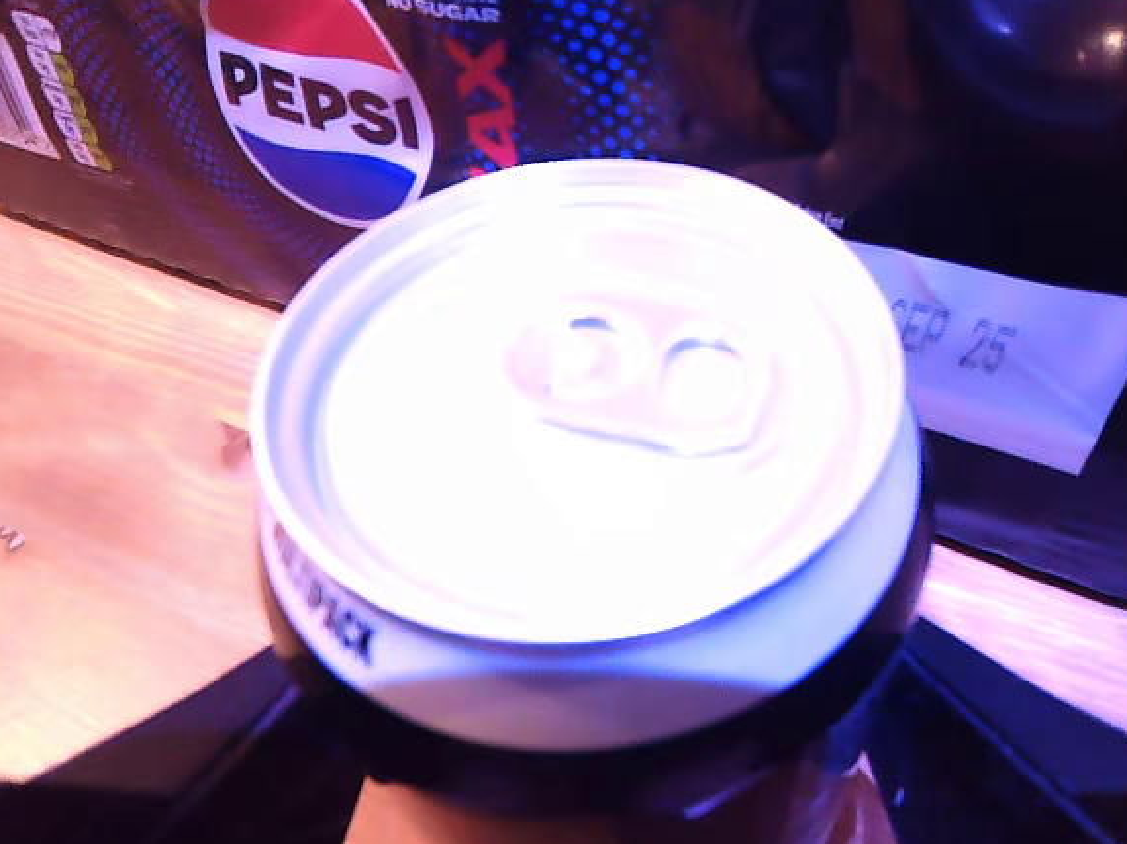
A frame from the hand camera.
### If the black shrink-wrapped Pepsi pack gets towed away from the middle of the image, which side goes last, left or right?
left

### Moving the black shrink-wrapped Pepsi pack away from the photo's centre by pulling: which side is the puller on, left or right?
right

